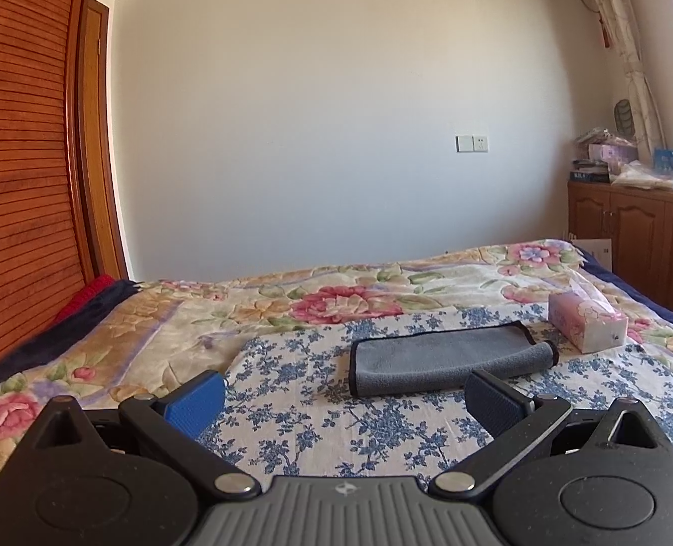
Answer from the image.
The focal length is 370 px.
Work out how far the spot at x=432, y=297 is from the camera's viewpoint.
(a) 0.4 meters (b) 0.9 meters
(b)

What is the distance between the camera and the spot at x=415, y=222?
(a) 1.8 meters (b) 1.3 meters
(a)

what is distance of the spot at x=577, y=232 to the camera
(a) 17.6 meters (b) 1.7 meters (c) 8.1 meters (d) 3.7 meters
(b)

